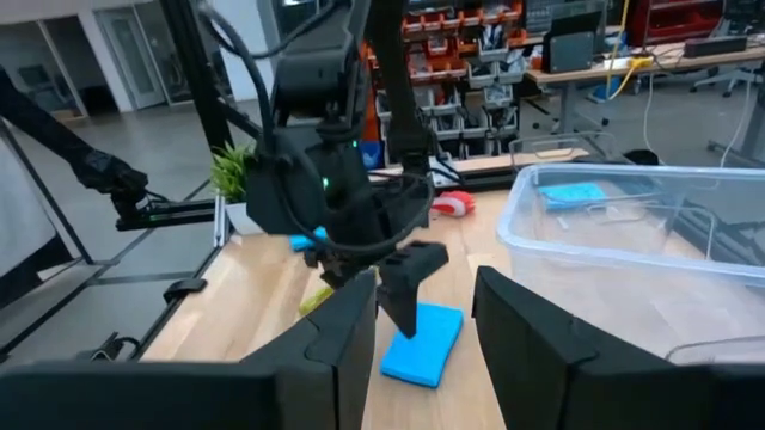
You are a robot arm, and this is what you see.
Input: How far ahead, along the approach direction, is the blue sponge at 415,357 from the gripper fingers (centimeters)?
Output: About 22.4 cm, forward only.
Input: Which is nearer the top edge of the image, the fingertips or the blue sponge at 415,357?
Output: The fingertips are closer to the top edge than the blue sponge at 415,357.
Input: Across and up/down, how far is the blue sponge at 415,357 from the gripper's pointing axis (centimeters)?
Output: It's 2.0 cm to the right and 21.9 cm down.
